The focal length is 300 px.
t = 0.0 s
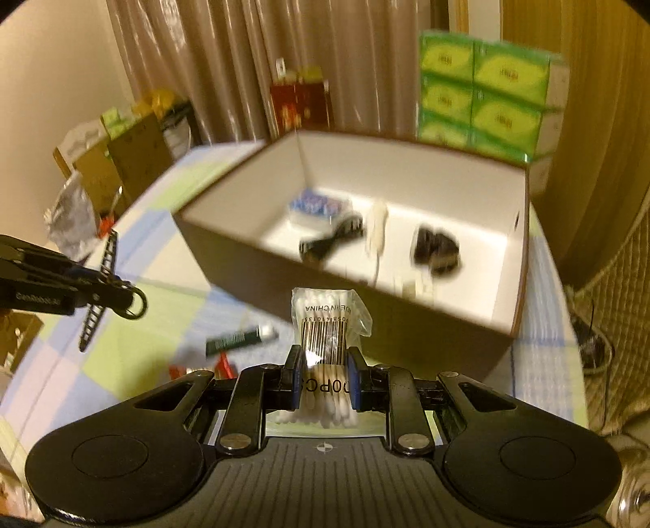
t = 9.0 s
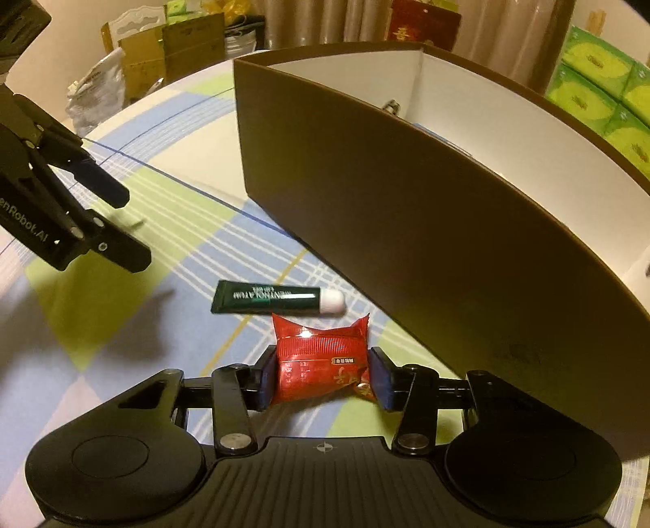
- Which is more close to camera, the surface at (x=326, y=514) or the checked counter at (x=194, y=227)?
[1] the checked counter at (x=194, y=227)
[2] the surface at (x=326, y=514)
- 2
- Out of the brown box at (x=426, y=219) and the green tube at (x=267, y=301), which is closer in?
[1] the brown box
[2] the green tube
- 1
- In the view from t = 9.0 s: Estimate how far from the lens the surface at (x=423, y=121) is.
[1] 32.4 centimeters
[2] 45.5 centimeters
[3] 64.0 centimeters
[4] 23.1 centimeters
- 1
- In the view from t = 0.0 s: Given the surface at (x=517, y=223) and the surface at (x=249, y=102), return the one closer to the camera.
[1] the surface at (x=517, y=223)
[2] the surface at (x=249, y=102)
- 1
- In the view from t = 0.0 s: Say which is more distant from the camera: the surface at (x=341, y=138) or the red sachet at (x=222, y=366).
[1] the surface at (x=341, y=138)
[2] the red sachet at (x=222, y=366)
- 1
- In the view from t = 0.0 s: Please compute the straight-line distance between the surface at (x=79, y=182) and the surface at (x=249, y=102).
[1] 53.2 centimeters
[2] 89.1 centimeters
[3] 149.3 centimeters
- 2
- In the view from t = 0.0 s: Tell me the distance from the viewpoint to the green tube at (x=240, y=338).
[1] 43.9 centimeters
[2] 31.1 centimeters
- 2
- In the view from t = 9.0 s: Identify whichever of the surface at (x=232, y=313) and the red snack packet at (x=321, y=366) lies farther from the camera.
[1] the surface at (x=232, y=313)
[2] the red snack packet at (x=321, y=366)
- 1
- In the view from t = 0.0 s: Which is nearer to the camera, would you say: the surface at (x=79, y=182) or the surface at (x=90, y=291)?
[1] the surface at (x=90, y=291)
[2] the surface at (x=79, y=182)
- 1
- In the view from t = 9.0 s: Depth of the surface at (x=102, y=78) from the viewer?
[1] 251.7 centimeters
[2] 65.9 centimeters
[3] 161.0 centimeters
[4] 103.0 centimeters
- 2
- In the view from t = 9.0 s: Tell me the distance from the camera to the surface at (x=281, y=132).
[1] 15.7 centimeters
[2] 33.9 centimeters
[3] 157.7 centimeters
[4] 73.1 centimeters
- 1
